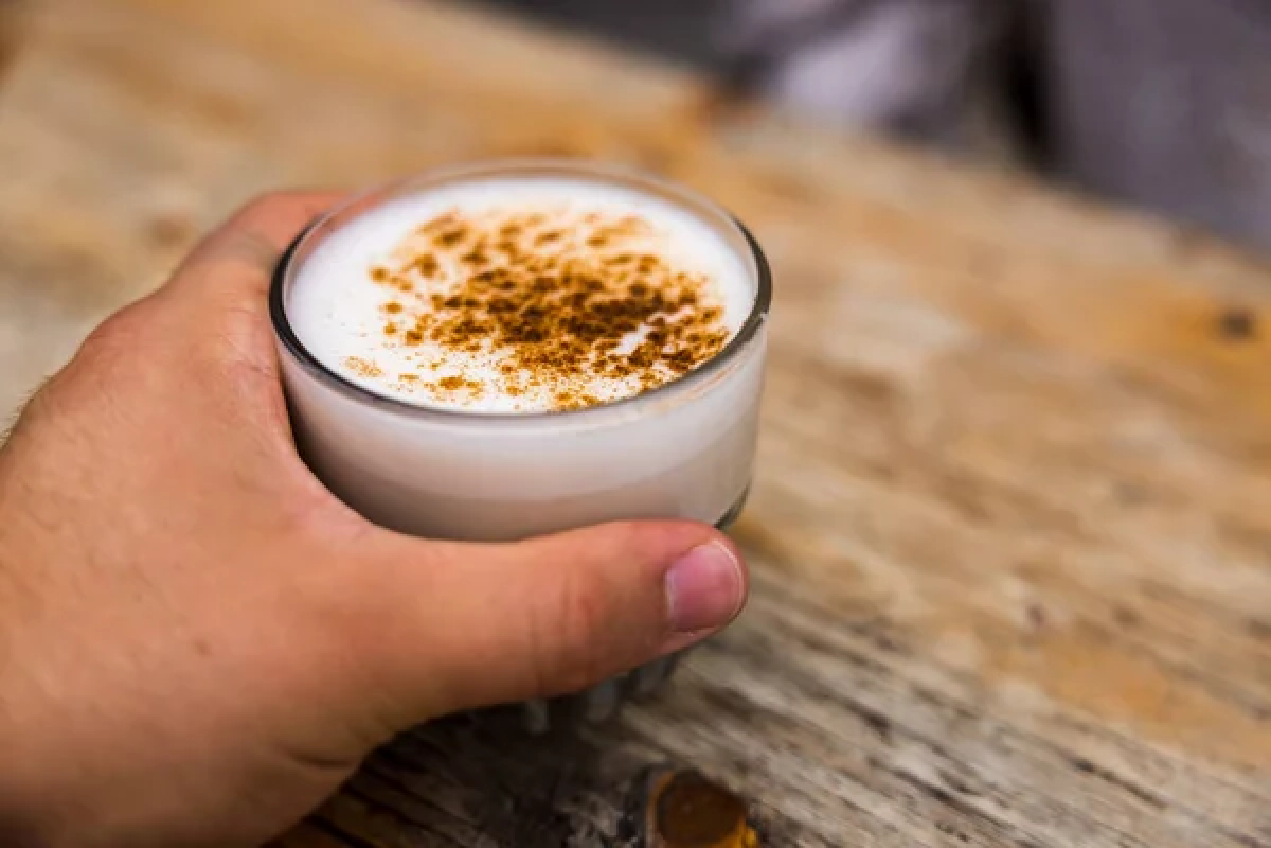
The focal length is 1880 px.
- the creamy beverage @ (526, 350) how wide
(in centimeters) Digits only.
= 7.8
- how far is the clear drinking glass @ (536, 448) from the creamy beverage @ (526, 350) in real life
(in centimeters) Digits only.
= 3.1
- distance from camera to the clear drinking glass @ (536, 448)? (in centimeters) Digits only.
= 28.1
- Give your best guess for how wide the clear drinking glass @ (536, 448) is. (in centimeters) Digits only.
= 8.6
